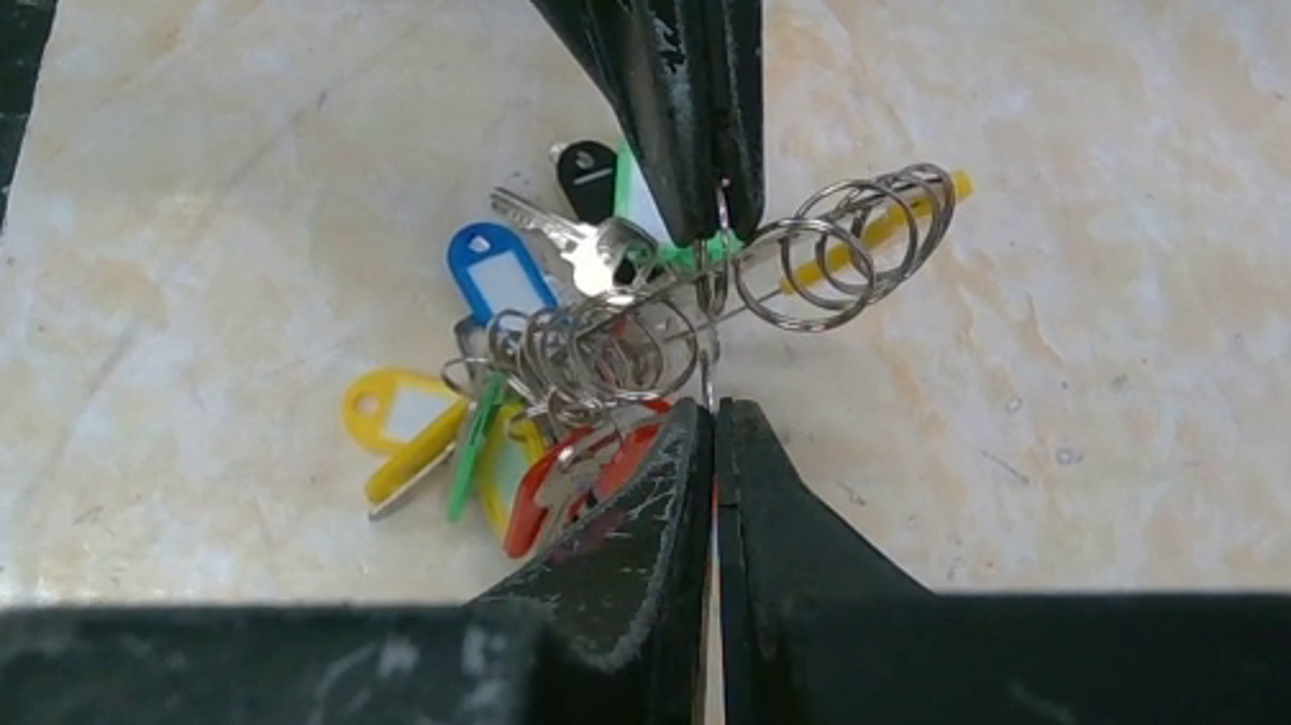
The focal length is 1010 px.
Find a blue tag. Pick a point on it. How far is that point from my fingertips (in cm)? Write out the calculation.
Where the fingertips would meet: pixel (722, 424), depth ≈ 14.9 cm
Blue tag: pixel (495, 272), depth ≈ 28.4 cm
Ahead = object depth - fingertip depth = 28.4 - 14.9 = 13.5 cm
Right of the fingertips ≈ -6.7 cm
Down from the fingertips ≈ -2.4 cm
Total distance = √(ahead² + right² + down²) = √(13.5² + (-6.7)² + (-2.4)²) = 15.3 cm
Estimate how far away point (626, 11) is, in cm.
14.8
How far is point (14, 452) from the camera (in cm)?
23.3
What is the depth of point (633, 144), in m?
0.160
